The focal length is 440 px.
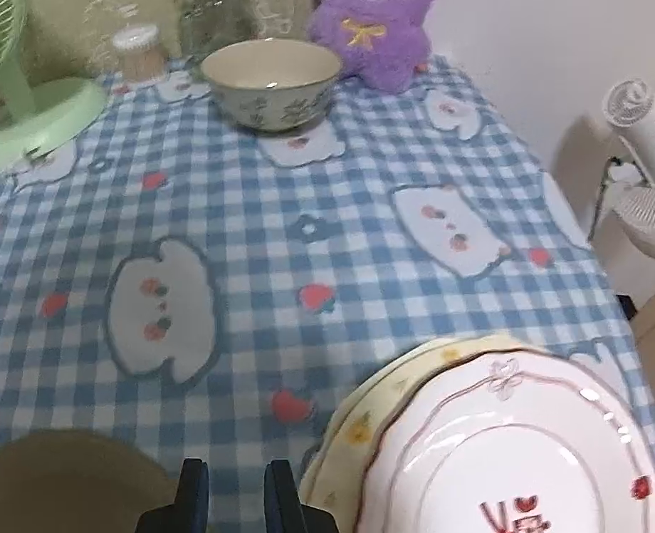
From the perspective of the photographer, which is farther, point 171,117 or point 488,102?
point 488,102

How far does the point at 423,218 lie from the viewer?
0.347 meters

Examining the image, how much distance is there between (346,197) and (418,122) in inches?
6.15

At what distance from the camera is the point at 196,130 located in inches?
16.09

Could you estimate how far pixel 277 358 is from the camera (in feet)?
0.848

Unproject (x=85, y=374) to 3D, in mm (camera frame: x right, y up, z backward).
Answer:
(-151, -64, -239)

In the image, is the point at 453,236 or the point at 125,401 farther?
the point at 453,236

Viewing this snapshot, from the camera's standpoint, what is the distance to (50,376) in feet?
0.771

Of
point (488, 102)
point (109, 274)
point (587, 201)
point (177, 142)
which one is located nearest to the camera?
point (109, 274)

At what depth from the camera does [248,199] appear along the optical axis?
0.346 m

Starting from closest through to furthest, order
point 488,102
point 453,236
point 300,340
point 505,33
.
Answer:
1. point 300,340
2. point 453,236
3. point 488,102
4. point 505,33

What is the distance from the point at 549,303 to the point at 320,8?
38.4 centimetres

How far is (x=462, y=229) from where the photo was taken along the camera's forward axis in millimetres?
344

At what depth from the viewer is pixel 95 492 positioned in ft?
0.411

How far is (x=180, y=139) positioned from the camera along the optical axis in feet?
1.301

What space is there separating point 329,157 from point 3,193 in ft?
1.049

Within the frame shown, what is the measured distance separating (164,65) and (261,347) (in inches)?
15.73

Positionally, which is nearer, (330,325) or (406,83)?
(330,325)

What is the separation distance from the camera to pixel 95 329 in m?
0.259

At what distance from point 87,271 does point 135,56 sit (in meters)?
0.294

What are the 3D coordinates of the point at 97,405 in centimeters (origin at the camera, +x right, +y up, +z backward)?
(-13.7, -8.0, -22.7)

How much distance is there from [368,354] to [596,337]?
187 millimetres

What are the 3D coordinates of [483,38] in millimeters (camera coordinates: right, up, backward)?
(243, 343, -559)
